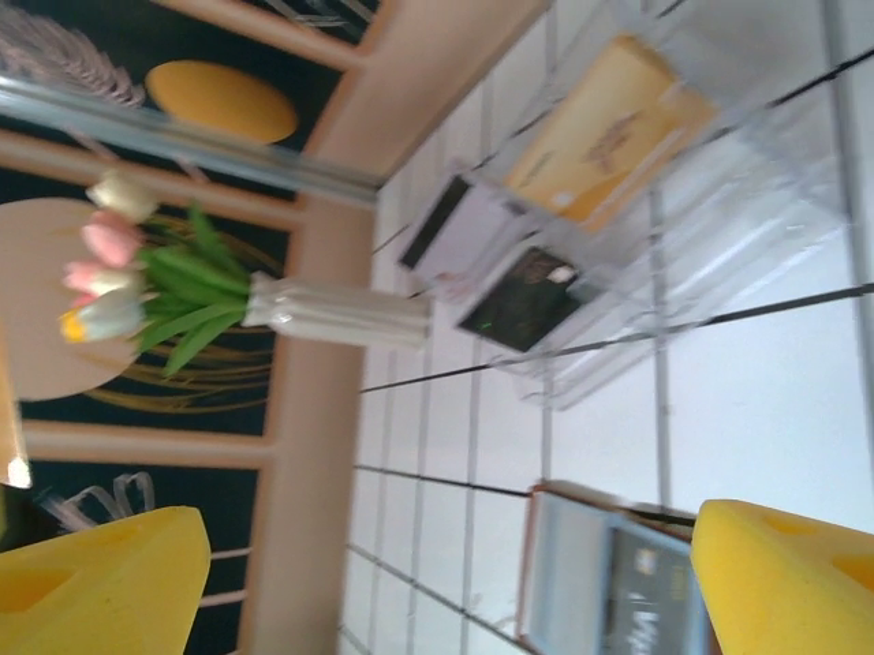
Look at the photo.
Looking at the orange card seen at (615, 130) and the pale card seen at (464, 220), the one lying closer to the gripper's fingertips is the orange card.
The sideways direction that takes the gripper away from the dark card seen at (519, 292) is left.
the on-screen vertical direction for getting the dark card seen at (519, 292) to the orange card seen at (615, 130) is up
